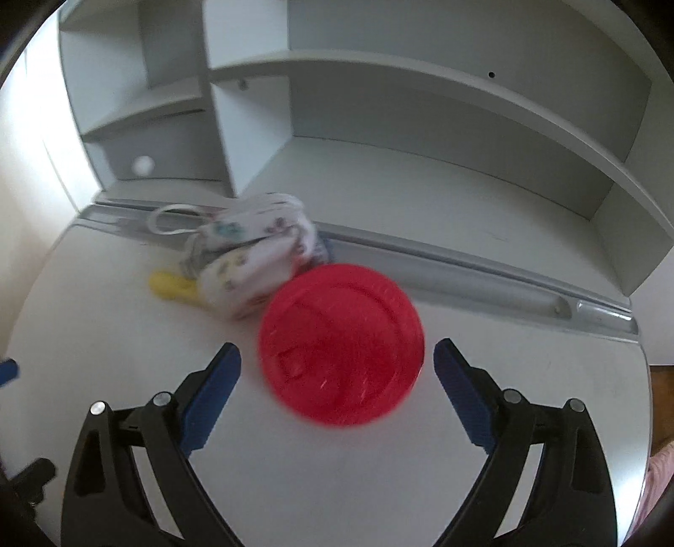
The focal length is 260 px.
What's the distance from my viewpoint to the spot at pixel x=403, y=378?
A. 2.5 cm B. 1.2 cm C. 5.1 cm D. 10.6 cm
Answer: D
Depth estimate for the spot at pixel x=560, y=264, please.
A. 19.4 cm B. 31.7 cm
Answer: A
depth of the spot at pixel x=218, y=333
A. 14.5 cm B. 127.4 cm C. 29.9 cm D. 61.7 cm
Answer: A
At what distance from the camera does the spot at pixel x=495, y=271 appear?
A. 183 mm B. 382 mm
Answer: A
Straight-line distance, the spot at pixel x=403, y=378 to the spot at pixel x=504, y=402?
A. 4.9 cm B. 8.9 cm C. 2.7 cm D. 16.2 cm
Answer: A
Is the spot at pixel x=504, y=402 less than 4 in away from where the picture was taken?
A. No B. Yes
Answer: B
